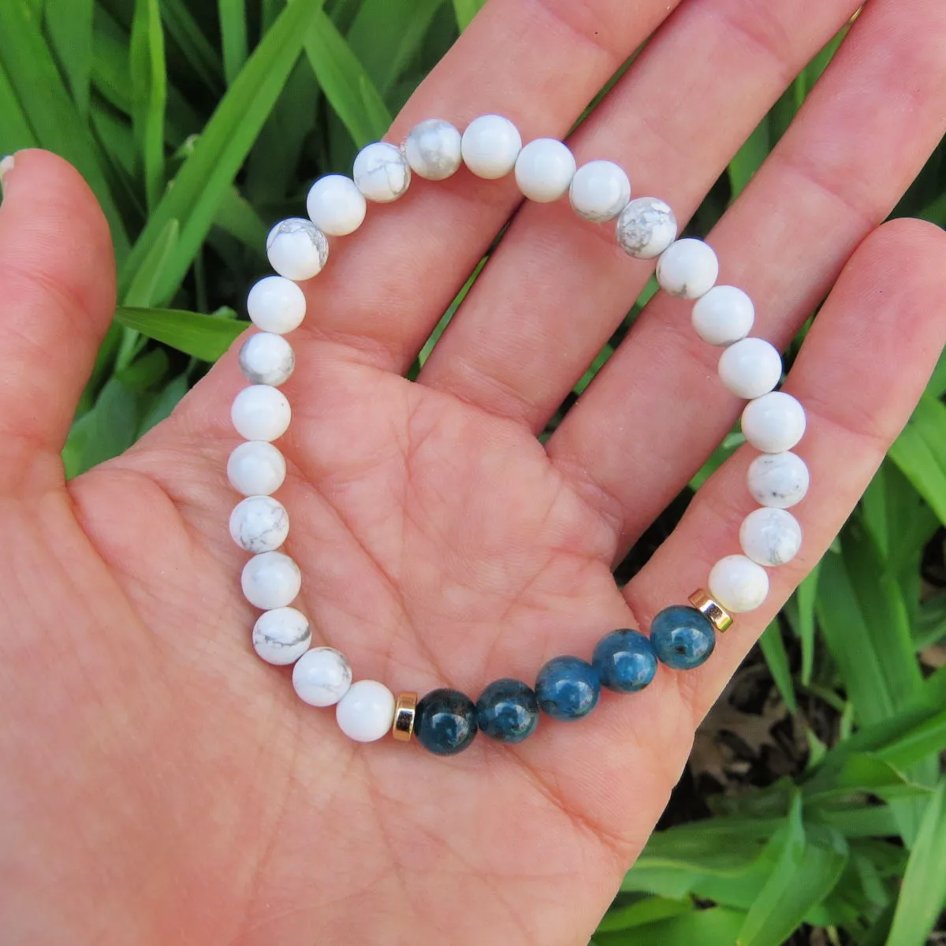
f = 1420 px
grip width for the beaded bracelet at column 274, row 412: 61 mm.
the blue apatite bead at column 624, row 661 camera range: 147 mm.
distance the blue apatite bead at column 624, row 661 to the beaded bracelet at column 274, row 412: 46 mm.
